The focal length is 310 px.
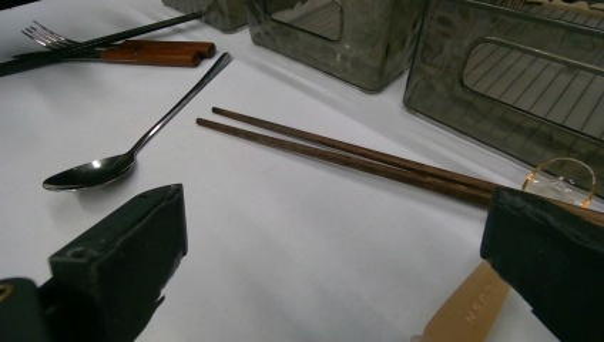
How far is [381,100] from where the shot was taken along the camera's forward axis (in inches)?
9.00

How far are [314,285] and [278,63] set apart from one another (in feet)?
0.660

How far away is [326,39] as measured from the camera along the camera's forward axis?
23.2 cm

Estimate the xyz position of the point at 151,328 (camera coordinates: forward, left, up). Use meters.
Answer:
(0.132, 0.065, -0.068)

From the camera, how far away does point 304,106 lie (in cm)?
23.0

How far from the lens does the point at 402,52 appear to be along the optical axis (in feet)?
0.748

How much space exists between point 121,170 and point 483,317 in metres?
0.201

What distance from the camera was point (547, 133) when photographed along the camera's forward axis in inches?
6.33

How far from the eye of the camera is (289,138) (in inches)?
8.18

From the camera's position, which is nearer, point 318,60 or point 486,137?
point 486,137

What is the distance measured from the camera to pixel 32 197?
189mm

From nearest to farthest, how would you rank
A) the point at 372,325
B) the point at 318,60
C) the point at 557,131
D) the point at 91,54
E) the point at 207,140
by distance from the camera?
the point at 372,325, the point at 557,131, the point at 207,140, the point at 318,60, the point at 91,54

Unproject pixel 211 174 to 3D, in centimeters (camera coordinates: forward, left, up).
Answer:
(19.1, 5.5, -0.2)

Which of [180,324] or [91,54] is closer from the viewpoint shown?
[180,324]

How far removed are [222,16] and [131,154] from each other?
0.603 feet

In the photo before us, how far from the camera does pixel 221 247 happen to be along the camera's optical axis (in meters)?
0.156

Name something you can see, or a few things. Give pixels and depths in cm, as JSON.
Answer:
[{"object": "tan plastic utensil", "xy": [462, 305], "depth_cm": 12.5}]
